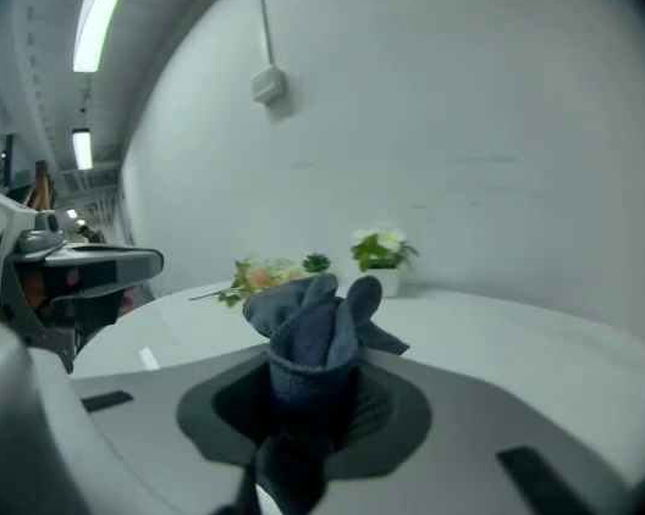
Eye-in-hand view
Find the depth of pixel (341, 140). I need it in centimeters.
38.7 cm
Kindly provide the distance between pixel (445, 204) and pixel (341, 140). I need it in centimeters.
26.9 cm
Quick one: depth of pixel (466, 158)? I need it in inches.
11.1 in
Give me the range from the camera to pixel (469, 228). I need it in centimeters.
31.9 cm
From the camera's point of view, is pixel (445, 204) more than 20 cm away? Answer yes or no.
Yes
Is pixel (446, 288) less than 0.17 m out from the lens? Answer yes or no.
No
